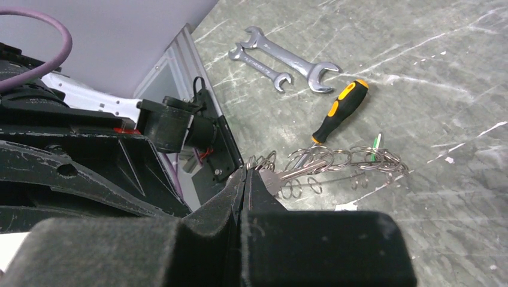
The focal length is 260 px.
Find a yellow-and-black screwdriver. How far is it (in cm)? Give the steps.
Position in the image: (350, 98)
Endpoints: (312, 139), (365, 82)
Size in pixels = sqrt((365 - 312)^2 + (139 - 82)^2) = 78 px
Real size: about 10.2 cm
Distance = focal length * real size / size in pixels = 260 * 10.2 / 78 = 34.0 cm
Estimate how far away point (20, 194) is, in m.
0.144
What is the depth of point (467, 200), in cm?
27.4
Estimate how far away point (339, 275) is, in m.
0.029
